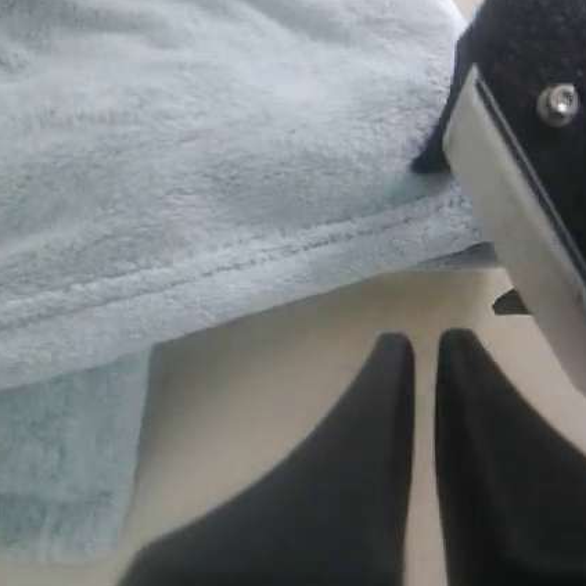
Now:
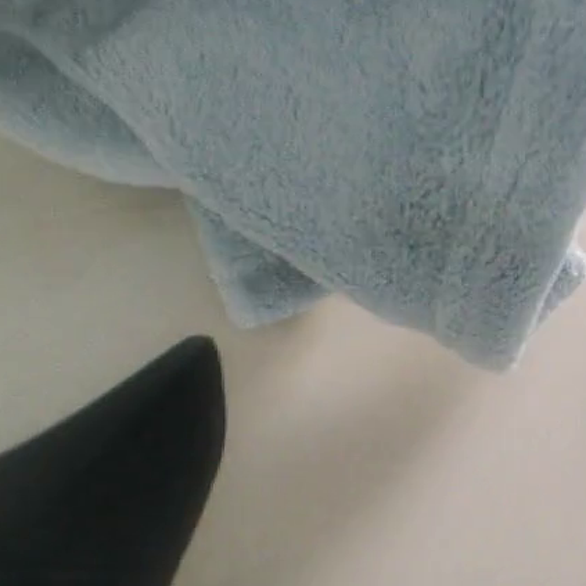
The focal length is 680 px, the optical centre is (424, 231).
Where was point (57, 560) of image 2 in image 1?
on the gripper
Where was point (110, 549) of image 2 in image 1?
on the gripper
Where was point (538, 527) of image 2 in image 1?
out of view
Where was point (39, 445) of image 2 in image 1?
on the gripper
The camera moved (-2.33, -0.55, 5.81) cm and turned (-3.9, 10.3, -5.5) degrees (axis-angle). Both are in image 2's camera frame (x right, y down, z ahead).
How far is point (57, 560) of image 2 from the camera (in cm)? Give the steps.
In image 1: it moves with the camera, so can't triangulate
Depth ≈ 6.2 cm
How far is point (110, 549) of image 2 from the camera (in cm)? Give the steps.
In image 1: it moves with the camera, so can't triangulate
Depth ≈ 7.3 cm
